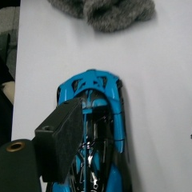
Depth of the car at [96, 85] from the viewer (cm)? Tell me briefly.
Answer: 18.2 centimetres from the camera.
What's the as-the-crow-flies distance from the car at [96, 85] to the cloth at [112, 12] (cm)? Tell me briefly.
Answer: Approximately 11.8 centimetres.
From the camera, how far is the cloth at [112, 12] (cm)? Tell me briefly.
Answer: That's 23.4 centimetres.
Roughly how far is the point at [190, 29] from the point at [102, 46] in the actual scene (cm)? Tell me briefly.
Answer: My estimate is 12.4 centimetres.
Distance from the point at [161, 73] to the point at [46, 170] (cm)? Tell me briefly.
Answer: Around 16.9 centimetres.
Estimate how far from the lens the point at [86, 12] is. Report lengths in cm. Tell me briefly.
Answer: It's roughly 21.7 centimetres from the lens.
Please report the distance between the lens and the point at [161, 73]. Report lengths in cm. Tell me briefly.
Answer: Looks like 19.8 centimetres.
